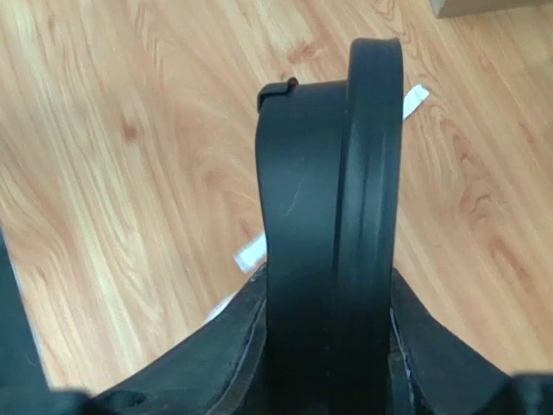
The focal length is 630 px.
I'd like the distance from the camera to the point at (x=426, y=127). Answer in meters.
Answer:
0.556 meters
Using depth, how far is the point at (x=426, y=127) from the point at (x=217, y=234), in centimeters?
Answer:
20.9 centimeters
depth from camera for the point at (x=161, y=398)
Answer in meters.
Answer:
0.074 meters
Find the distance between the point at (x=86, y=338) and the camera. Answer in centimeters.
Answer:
47.1 centimeters
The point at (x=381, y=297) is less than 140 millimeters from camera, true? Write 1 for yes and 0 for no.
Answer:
1
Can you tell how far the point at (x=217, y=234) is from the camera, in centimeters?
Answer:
50.7 centimeters
